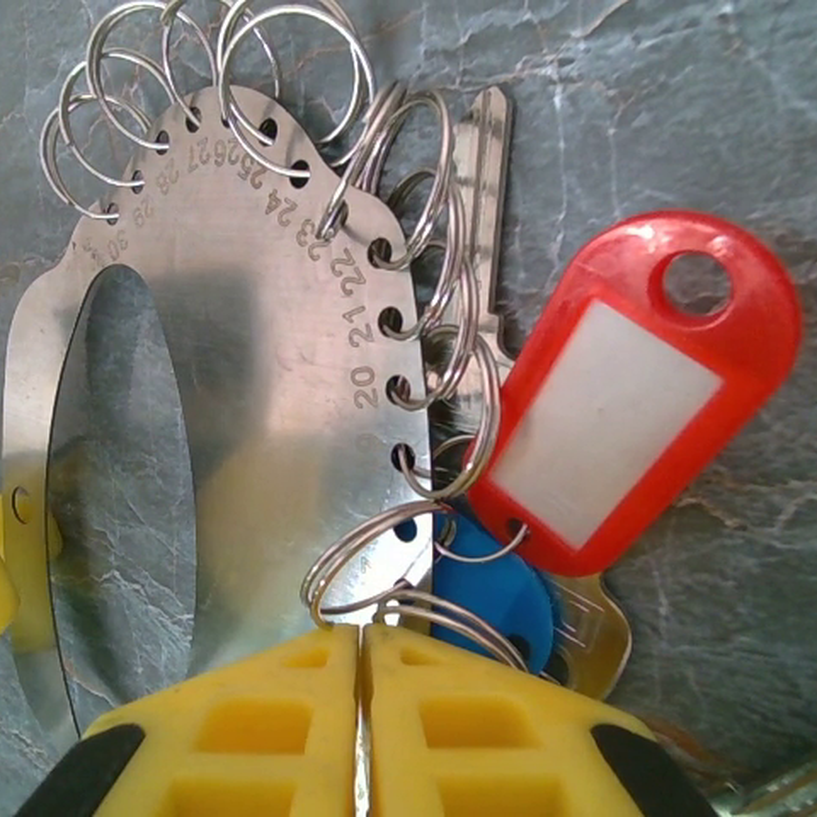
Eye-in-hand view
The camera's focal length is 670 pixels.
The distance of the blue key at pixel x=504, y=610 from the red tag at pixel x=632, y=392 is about 0.04 meters.
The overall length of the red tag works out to 0.05 meters.
